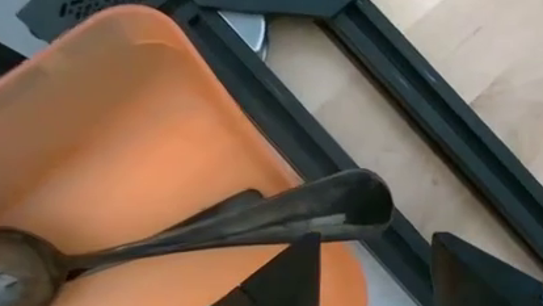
So is the orange bin at (105,142) left of the fingers, or right of them?
left

In the wrist cam view, is the dark spoon at (9,263) up or down from where the gripper points, and by how much? A rough figure will do.
4 centimetres down

right shift needed to reach the dark spoon at (9,263)? Answer yes or no.
no

how much further does the gripper need to advance to be level with the dark spoon at (9,263)
A rough figure will do.
5 centimetres

Is the orange bin at (105,142) still farther away than 20 centimetres along the line the tool tip is pointing? Answer yes or no.
no

